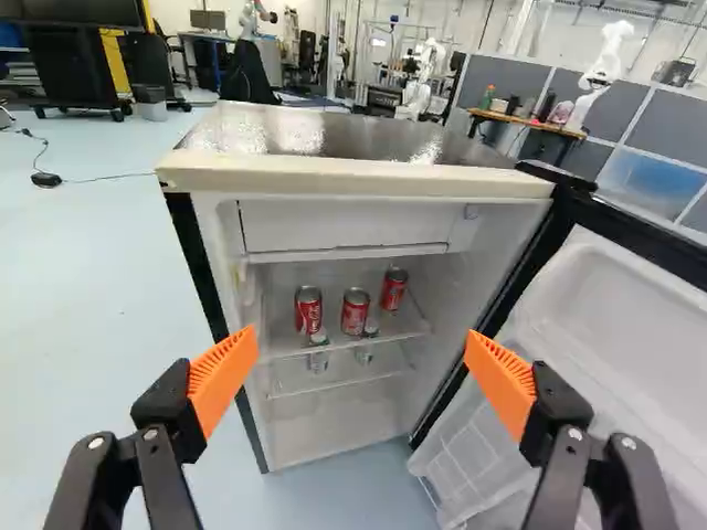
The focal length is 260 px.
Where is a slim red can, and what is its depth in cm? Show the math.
Pixel: (307, 295)
Opposite edges: (308, 286), (308, 334)
Span in the image = 334 - 286 = 48 px
True span ≈ 10.7 cm
Distance = focal length * true span / span in the image = 260 * 10.7 / 48 = 58.0 cm
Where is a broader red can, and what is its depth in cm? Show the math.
Pixel: (357, 300)
Opposite edges: (350, 335), (358, 288)
Span in the image = sqrt((358 - 350)^2 + (335 - 288)^2) = 48 px
True span ≈ 10.9 cm
Distance = focal length * true span / span in the image = 260 * 10.9 / 48 = 59.0 cm
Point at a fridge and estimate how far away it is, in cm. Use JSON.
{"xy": [582, 286], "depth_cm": 33.3}
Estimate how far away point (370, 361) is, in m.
0.759
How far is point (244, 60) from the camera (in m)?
4.199
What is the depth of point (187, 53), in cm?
498.8
